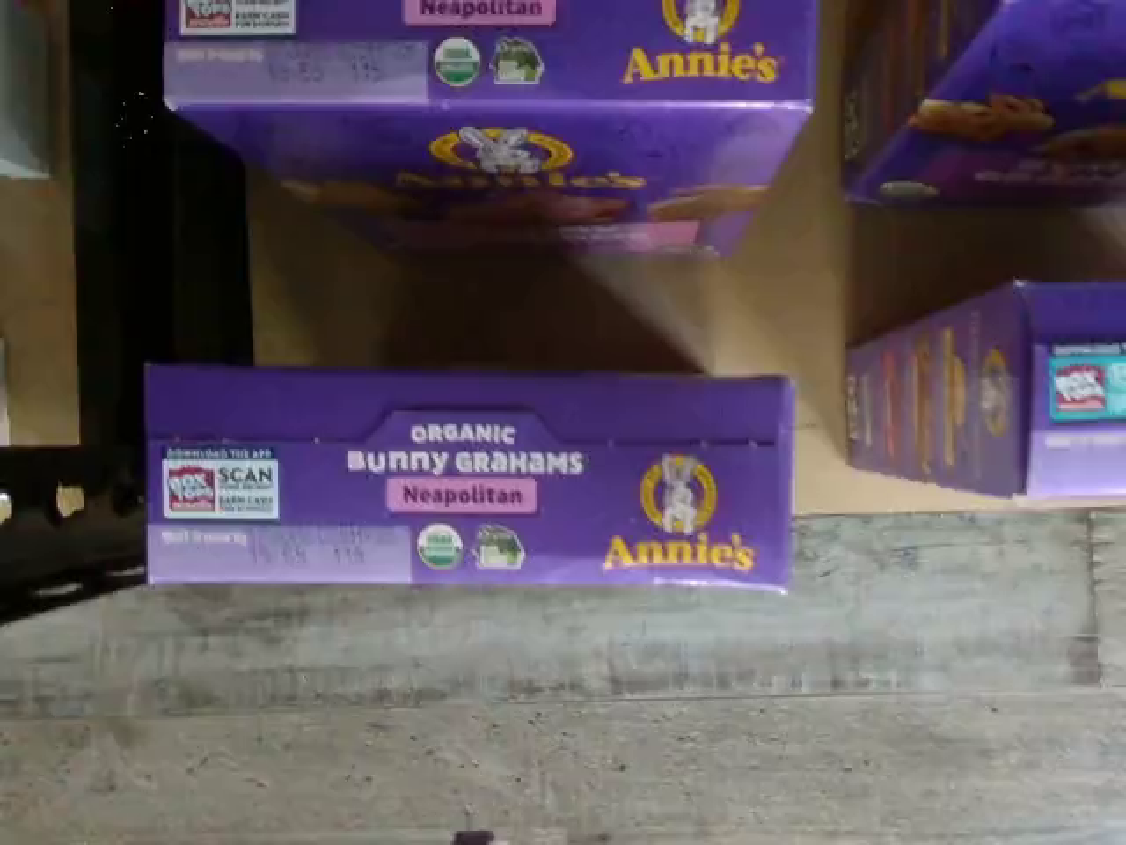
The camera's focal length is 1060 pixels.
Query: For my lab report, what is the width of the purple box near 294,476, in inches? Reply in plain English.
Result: The span of the purple box near 294,476 from edge to edge is 1.7 in.
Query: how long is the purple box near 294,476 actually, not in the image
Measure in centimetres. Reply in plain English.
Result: Based on the photo, the length of the purple box near 294,476 is estimated at 13.5 cm.
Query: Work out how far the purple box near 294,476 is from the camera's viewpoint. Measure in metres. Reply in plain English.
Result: The distance from the camera to the purple box near 294,476 is 0.223 m.
